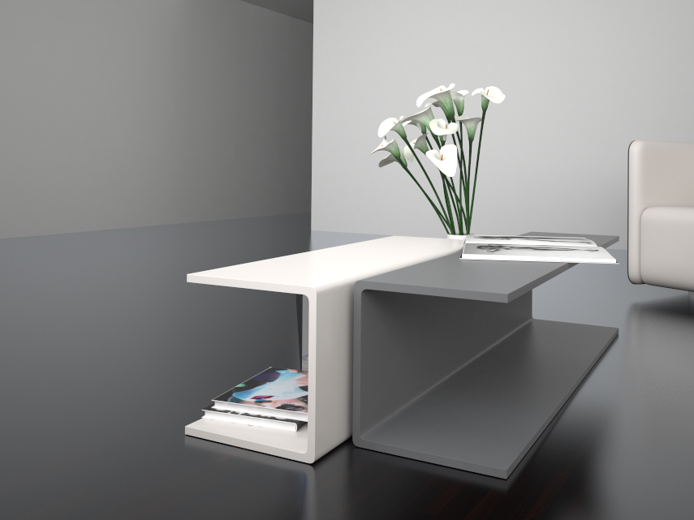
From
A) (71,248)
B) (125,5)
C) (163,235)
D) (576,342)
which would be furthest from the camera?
(125,5)

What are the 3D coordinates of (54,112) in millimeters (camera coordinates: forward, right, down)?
(5436, -2251, -1134)

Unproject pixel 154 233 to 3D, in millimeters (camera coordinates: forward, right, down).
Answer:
(5710, -1523, -217)

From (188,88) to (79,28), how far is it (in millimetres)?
1280

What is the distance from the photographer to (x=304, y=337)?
5.78ft

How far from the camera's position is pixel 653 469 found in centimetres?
132

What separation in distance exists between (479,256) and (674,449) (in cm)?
56

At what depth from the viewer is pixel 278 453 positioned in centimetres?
136

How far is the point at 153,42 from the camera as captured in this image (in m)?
6.20

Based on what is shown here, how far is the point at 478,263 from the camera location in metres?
1.63

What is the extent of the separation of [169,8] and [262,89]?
4.98 ft

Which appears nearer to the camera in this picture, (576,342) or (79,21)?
(576,342)

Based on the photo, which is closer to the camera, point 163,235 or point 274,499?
point 274,499

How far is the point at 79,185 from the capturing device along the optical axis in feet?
18.7

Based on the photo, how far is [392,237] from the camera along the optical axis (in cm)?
222

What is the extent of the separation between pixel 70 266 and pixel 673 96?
380 cm

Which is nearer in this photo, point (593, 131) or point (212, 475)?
point (212, 475)

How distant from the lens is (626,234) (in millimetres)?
4778

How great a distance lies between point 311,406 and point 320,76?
16.1ft

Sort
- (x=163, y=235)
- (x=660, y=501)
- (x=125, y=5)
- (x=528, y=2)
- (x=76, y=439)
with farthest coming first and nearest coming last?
(x=125, y=5) → (x=163, y=235) → (x=528, y=2) → (x=76, y=439) → (x=660, y=501)

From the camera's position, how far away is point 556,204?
499 centimetres

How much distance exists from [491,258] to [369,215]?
162 inches

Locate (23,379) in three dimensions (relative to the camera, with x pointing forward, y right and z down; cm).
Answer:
(183, -80, 29)
